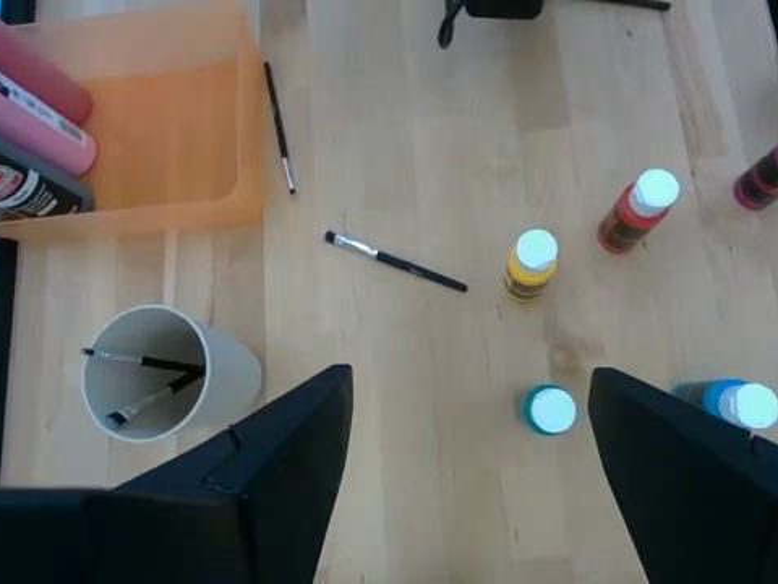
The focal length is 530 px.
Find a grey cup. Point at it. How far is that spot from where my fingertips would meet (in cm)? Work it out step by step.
Where the fingertips would meet: pixel (469, 389), depth ≈ 11.0 cm
Grey cup: pixel (166, 382), depth ≈ 37.7 cm
Ahead = object depth − fingertip depth = 37.7 − 11.0 = 26.7 cm
Right of the fingertips ≈ -19.4 cm
Down from the fingertips ≈ 4.2 cm
Distance = √(ahead² + right² + down²) = √(26.7² + (-19.4)² + 4.2²) = 33.3 cm
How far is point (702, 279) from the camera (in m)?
0.427
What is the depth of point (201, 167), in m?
0.488
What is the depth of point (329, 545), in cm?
41.3
